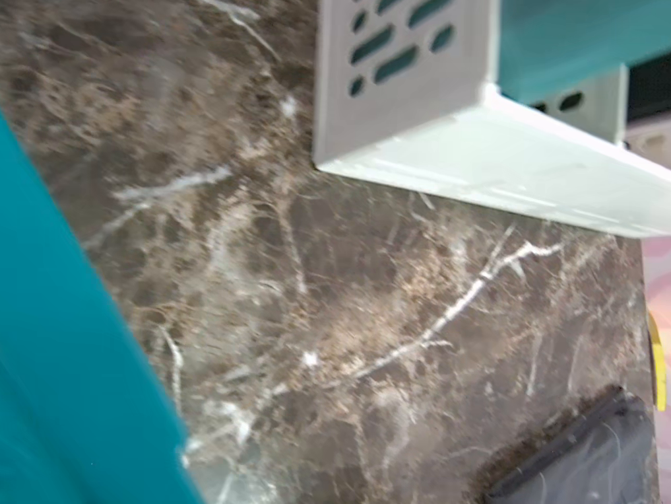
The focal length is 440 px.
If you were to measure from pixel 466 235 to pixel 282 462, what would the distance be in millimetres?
159

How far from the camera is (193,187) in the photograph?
0.171 meters

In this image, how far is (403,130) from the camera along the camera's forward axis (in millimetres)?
163

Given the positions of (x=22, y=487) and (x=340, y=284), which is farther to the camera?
(x=340, y=284)

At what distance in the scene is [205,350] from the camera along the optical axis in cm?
16.9

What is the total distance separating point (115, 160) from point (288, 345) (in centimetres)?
9.7

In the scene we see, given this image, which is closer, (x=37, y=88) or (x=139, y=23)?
(x=37, y=88)

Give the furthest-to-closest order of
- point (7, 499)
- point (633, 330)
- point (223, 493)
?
point (633, 330) > point (223, 493) > point (7, 499)

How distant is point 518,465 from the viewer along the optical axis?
297mm

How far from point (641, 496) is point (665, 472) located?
23.1cm

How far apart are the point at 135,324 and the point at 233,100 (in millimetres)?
92

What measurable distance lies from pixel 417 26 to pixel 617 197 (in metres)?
0.149

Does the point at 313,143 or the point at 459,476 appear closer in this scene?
the point at 313,143

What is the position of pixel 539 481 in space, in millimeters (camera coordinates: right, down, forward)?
(131, 140, 285)

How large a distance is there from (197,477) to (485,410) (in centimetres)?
18.4

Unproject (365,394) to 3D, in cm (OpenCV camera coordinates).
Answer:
(1.4, 6.7, 21.7)

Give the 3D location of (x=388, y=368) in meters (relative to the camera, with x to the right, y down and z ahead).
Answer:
(0.027, 0.057, 0.228)

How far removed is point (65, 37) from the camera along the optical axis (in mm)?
148

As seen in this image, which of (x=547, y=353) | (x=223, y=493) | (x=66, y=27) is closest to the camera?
(x=66, y=27)

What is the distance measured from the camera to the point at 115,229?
15.3cm

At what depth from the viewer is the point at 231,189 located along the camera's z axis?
18.0 cm

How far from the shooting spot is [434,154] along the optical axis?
0.593 feet

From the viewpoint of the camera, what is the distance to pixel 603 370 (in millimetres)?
372
